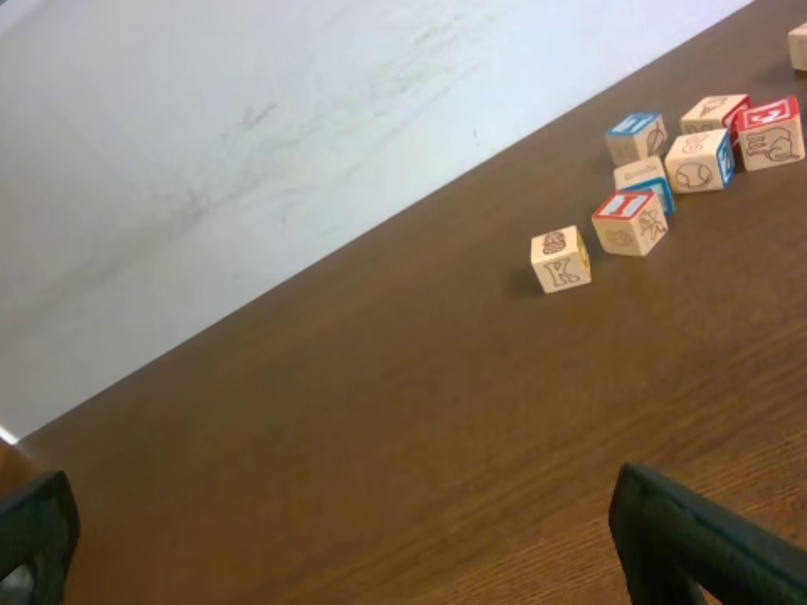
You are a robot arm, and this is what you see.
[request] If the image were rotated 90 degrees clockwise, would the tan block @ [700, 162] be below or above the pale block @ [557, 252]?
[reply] below
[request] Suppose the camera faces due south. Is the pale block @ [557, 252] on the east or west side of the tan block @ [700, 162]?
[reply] east
